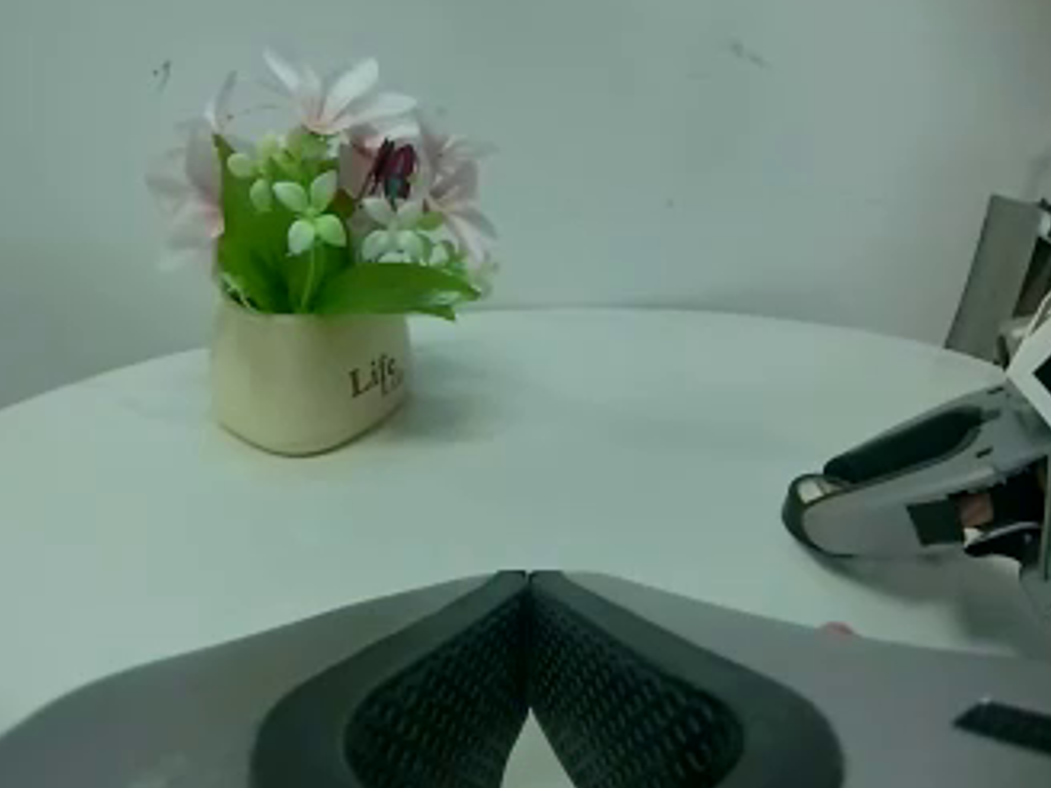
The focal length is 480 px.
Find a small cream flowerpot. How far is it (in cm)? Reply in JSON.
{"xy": [296, 382], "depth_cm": 23.2}
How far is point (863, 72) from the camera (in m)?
0.55
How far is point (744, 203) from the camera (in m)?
0.56
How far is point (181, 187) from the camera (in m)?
0.18
